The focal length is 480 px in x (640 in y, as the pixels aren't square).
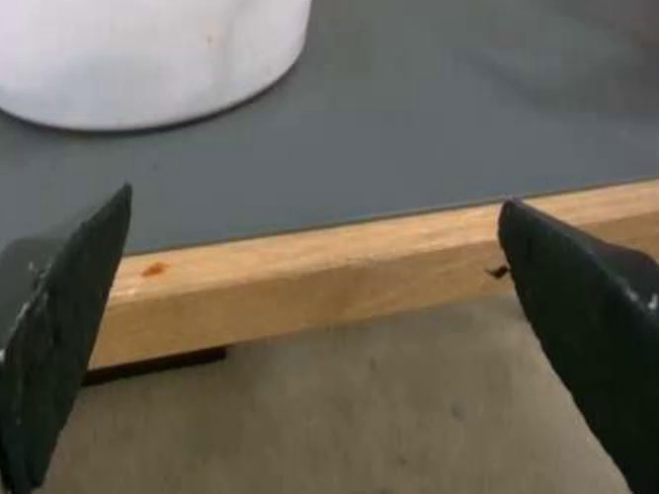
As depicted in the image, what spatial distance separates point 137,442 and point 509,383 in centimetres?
80.8

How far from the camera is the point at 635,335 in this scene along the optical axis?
0.288 ft

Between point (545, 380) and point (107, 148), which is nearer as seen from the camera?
point (107, 148)

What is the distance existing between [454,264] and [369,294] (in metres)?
0.033

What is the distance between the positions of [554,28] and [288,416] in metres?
0.829

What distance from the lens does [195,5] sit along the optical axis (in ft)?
0.598

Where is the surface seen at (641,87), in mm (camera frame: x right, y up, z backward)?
(164, 64, -271)

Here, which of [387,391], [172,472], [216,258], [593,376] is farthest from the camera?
[387,391]

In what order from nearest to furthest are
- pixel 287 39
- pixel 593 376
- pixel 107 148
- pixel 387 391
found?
1. pixel 593 376
2. pixel 107 148
3. pixel 287 39
4. pixel 387 391

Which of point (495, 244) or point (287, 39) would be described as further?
point (287, 39)

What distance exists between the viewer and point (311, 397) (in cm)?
106.1

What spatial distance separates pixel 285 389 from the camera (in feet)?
3.511

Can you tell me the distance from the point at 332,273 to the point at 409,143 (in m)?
0.072

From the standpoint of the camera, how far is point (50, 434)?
0.087m

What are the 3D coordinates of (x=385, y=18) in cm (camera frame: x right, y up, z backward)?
(3.7, 11.4, -32.2)

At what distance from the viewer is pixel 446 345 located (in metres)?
1.191

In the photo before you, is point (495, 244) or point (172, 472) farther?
point (172, 472)

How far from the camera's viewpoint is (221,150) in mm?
204

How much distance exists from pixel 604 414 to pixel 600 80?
8.71 inches

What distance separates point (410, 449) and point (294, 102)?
86.1 centimetres

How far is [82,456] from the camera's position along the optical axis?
930 mm

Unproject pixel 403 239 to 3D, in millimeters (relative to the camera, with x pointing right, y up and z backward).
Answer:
(26, 2, -178)

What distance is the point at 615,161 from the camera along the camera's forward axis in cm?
21.9
